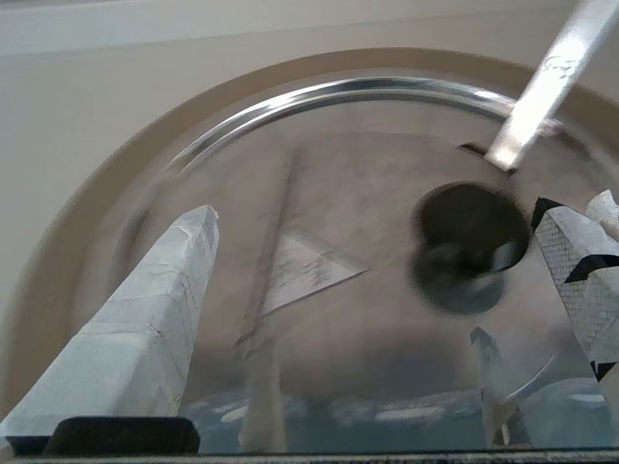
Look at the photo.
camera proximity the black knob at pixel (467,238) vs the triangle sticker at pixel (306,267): The black knob
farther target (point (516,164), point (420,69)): Point (420,69)
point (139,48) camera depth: 30cm
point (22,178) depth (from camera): 24cm
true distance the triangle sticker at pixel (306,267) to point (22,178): 17cm
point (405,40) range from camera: 27cm
